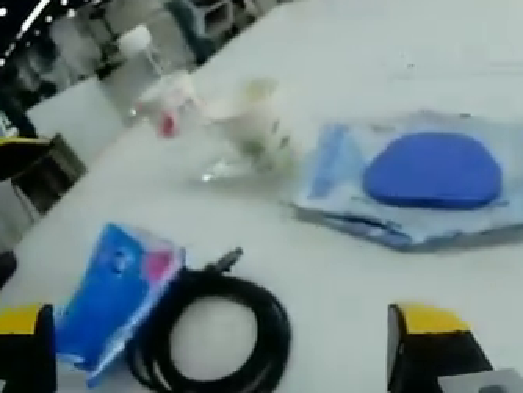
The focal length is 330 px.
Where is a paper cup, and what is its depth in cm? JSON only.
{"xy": [245, 116], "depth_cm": 26.8}
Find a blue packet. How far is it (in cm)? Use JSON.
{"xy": [133, 268], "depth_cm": 25.3}
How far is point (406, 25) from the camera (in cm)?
44.8
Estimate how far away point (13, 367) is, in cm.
6.5
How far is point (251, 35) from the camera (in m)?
0.828
